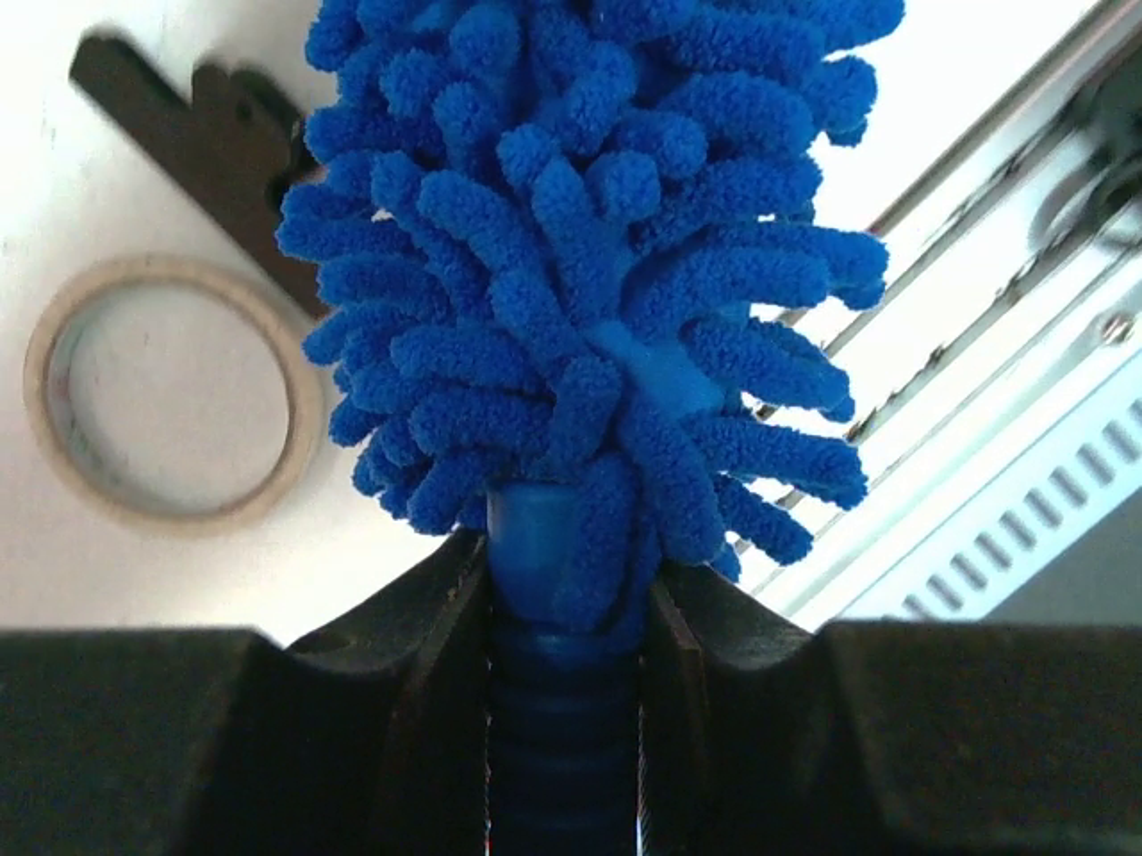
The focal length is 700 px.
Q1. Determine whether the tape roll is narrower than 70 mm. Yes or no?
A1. no

